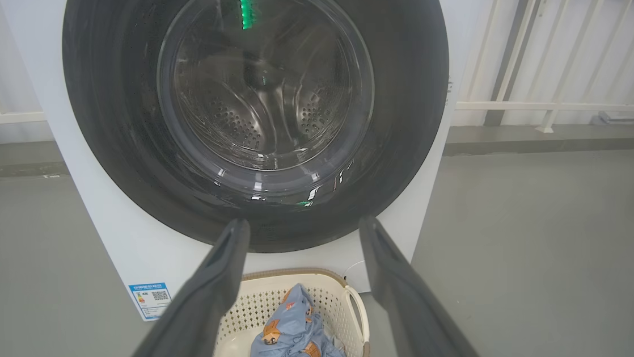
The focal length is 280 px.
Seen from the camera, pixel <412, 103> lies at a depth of 37.8cm.
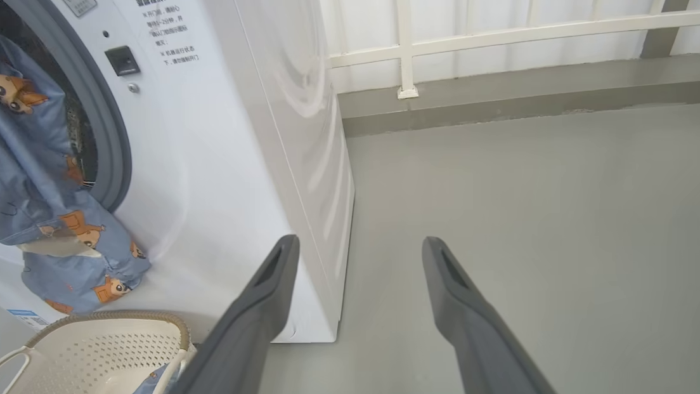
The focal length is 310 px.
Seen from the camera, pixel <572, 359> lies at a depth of 41.8cm.
